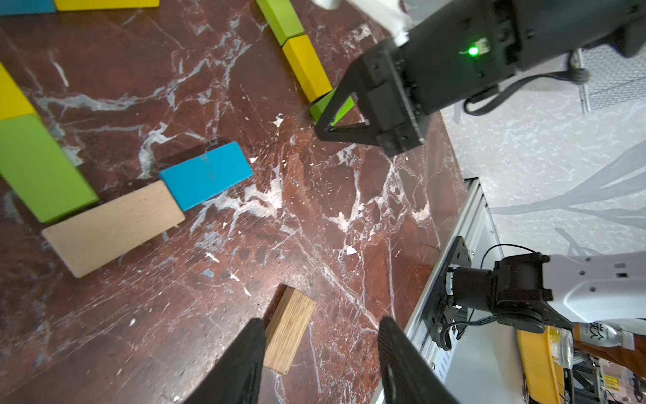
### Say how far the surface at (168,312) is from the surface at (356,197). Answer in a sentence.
The distance is about 21.8 centimetres.

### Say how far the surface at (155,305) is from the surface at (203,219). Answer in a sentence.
The distance is about 6.1 centimetres.

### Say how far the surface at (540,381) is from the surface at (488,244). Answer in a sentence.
The distance is about 37.3 centimetres.

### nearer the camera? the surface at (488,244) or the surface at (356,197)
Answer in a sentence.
The surface at (356,197) is in front.

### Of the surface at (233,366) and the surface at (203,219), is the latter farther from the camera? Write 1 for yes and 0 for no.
1

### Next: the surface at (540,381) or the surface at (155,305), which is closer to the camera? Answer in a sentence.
The surface at (155,305) is nearer the lens.

